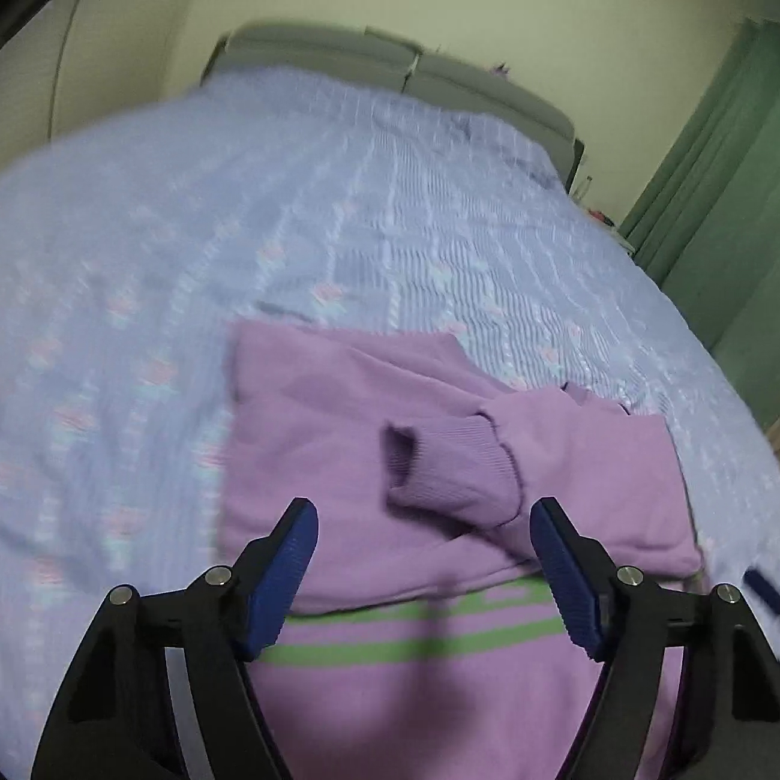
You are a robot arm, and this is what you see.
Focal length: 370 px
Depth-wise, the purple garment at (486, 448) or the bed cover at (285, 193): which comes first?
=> the purple garment
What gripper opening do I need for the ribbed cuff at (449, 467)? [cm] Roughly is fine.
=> 7 cm
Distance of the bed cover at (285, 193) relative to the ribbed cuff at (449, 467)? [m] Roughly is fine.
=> 0.36 m
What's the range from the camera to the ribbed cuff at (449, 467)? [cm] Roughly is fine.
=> 18 cm
